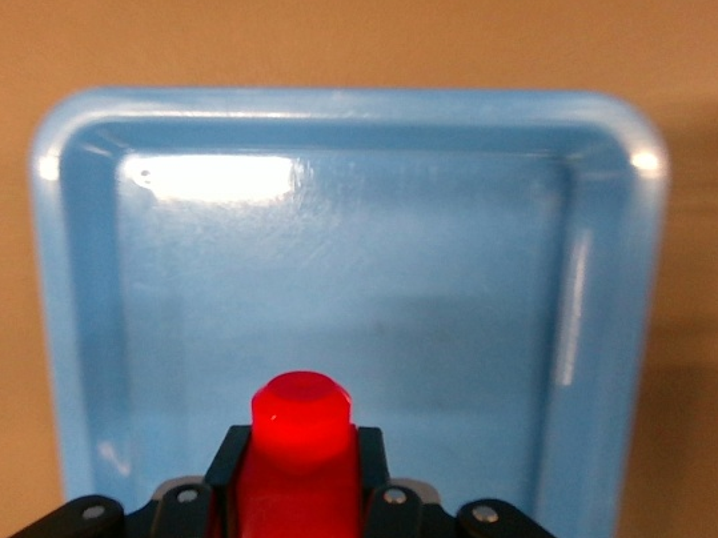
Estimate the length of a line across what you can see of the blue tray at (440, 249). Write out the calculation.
True span ≈ 26.1 cm
Opposite edges: (41, 262), (643, 335)
Span in pixels = sqrt((643 - 41)^2 + (335 - 262)^2) = 606 px
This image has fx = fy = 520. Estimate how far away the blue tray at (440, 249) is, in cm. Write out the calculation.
Depth = focal length * true span / span in pixels = 520 * 26.1 / 606 = 22.4 cm
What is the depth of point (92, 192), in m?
0.23
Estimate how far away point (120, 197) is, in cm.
24.5
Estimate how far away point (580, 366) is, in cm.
23.8
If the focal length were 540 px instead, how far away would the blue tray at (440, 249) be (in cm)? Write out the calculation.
Depth = focal length * true span / span in pixels = 540 * 26.1 / 606 = 23.3 cm
